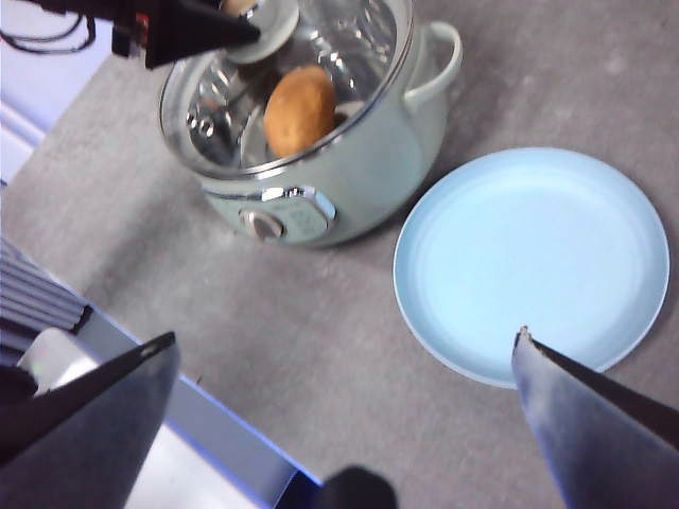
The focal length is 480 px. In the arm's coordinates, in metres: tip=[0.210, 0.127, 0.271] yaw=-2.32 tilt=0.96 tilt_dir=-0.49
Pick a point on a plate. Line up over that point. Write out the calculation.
Plate: at (530, 260)
Going straight down, the gripper lands at: (468, 468)
Error right in the image ~ 0.071 m
Error up in the image ~ 0.151 m
Image right, in the arm's axes = (cos(yaw), sin(yaw)) = (cos(-2.32), sin(-2.32)) = (-0.681, -0.732)
Image up, in the arm's axes = (-sin(yaw), cos(yaw)) = (0.732, -0.681)
Move = error right * image right + error up * image up = 0.071 * (-0.681, -0.732) + 0.151 * (0.732, -0.681) = (0.062, -0.155) m
New position = tip + move = (0.210, 0.127) + (0.062, -0.155) = (0.272, -0.028) m
Length of the move = sqrt(0.062**2 + (-0.155)**2) = 0.167 m
Lined up already (within 0.02 m)? 0.167 >= 0.02, so no
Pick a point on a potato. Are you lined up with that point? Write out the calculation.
Potato: at (299, 109)
Going straight down, the gripper lands at: (468, 468)
Error right in the image ~ -0.099 m
Error up in the image ~ 0.282 m
Image right, in the arm's axes = (cos(yaw), sin(yaw)) = (cos(-2.32), sin(-2.32)) = (-0.681, -0.732)
Image up, in the arm's axes = (-sin(yaw), cos(yaw)) = (0.732, -0.681)
Move = error right * image right + error up * image up = -0.099 * (-0.681, -0.732) + 0.282 * (0.732, -0.681) = (0.274, -0.120) m
New position = tip + move = (0.210, 0.127) + (0.274, -0.120) = (0.484, 0.007) m
Length of the move = sqrt(0.274**2 + (-0.120)**2) = 0.299 m
Lined up (within 0.02 m)? 0.299 >= 0.02, so no
